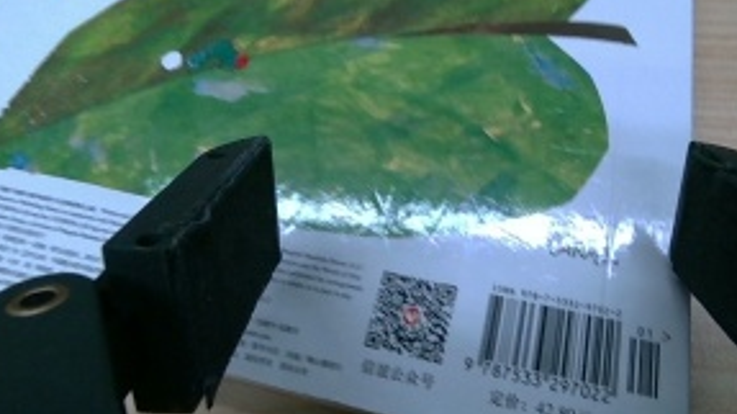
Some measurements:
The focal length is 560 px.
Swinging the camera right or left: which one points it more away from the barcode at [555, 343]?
Left
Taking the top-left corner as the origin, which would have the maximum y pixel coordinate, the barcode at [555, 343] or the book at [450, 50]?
The barcode
